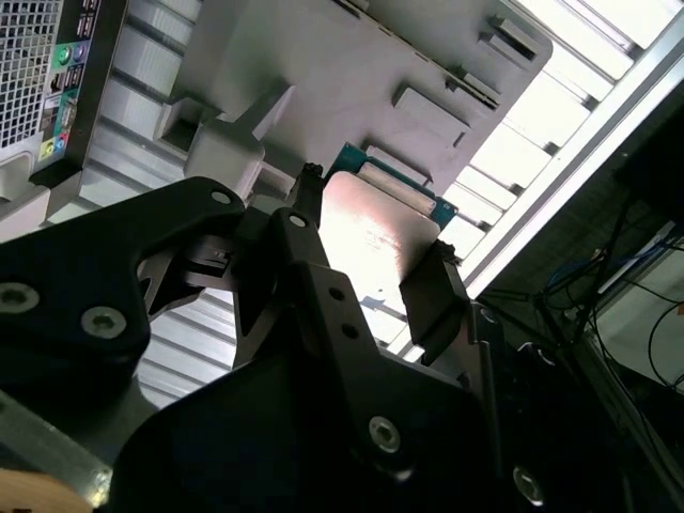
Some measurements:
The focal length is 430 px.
(1) Estimate the camera's range to point 412,67. Measure in cm. Answer in JSON.
Solution: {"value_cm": 29.3}
(2) Who's farther from the camera here, point 206,391 or point 307,60? Answer in JSON.
Solution: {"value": "point 307,60"}
(3) How far is point 98,145 from me, looking through this camera? Measure in cm. Answer in JSON.
Solution: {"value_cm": 33.8}
(4) What's the distance to point 246,47 from the camera position? Measure in cm. Answer in JSON.
Solution: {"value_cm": 29.1}
(5) Give an estimate of the distance between point 246,47 and point 412,67. Measure in cm. Answer in JSON.
Solution: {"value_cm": 11.5}
(6) Camera distance of point 404,68? Measure in cm. Answer in JSON.
Solution: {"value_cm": 29.4}
(7) Could you estimate how far point 423,79 is from the camera? Measure in cm. Answer in JSON.
Solution: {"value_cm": 29.7}
